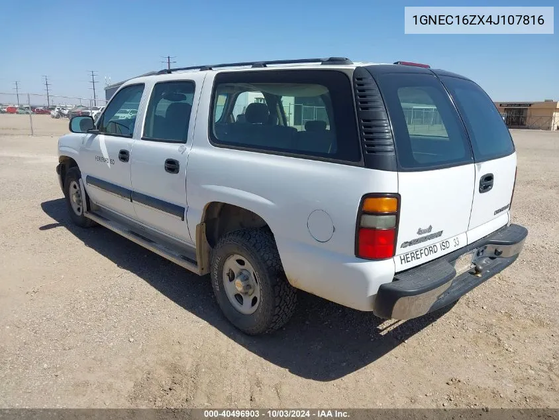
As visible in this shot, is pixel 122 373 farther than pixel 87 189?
No

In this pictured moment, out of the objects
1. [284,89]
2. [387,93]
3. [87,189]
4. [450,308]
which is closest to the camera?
[387,93]

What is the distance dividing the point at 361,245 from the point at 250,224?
127 centimetres

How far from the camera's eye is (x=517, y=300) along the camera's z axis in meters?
3.93

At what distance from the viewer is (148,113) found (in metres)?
4.23

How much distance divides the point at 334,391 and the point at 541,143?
2749 cm

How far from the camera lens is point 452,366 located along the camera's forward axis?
3.03 m

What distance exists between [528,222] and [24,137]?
73.0 feet

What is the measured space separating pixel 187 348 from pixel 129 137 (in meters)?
2.30

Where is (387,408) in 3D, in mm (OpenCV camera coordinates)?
(668, 1221, 2617)

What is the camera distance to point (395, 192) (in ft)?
8.03

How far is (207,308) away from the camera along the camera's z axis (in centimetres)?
380

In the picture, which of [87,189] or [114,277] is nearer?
[114,277]

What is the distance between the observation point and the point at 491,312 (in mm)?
3743

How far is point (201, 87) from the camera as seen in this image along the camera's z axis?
3.63 m

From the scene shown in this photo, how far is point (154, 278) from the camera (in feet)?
14.3

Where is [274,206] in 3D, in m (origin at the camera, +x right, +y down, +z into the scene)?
(-0.03, -0.02, 2.87)

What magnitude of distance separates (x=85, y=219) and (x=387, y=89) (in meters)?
4.55

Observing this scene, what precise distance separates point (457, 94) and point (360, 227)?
1.51 metres

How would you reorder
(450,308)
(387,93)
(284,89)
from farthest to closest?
1. (450,308)
2. (284,89)
3. (387,93)

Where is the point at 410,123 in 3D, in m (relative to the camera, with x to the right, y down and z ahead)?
(0.87, -0.57, 2.80)

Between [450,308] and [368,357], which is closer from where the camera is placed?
[368,357]

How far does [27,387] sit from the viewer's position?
2.72 m
